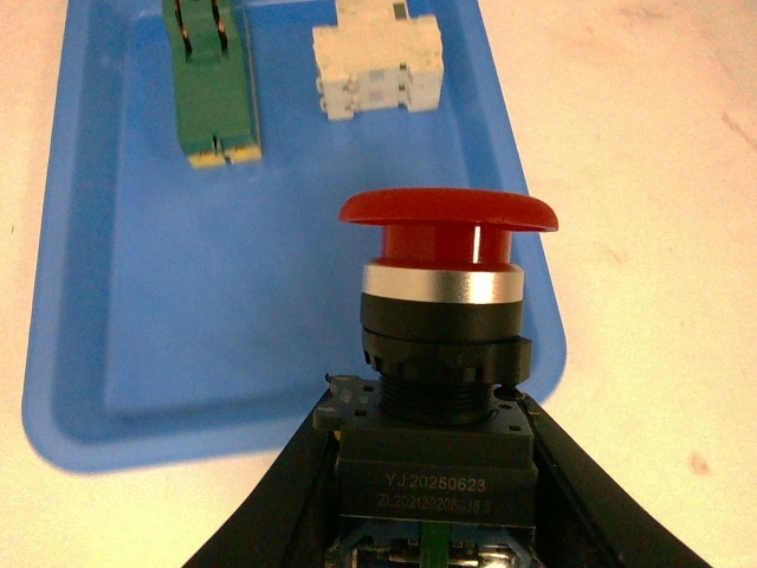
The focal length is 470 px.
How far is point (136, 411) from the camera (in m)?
0.246
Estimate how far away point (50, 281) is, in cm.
23.4
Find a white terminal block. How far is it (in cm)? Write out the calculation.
Pixel: (380, 59)
Edges: (316, 62), (442, 50)
Size in the image = sqrt((442 - 316)**2 + (62 - 50)**2) = 127 px
Physical size ~ 7.4 cm
Distance from the camera = focal length * physical size / size in the image = 470 * 7.4 / 127 = 27.4 cm
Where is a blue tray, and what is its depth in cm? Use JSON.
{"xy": [198, 292], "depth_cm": 26.7}
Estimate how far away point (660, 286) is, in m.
0.272
